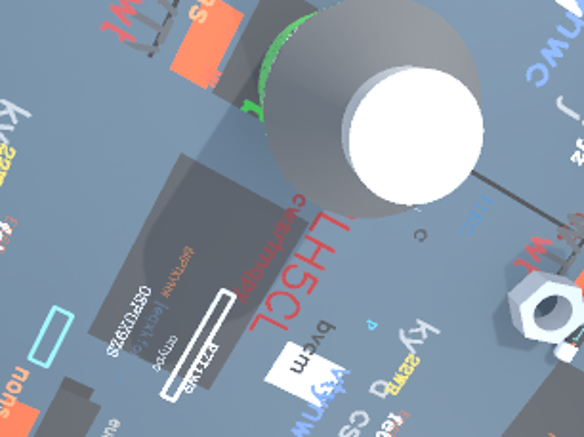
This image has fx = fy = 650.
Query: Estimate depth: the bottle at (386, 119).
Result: 0.145m
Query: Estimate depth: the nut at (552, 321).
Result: 0.345m
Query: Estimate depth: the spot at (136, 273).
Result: 0.332m
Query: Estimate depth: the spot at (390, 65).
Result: 0.163m
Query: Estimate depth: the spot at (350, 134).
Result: 0.145m
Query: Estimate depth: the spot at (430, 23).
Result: 0.184m
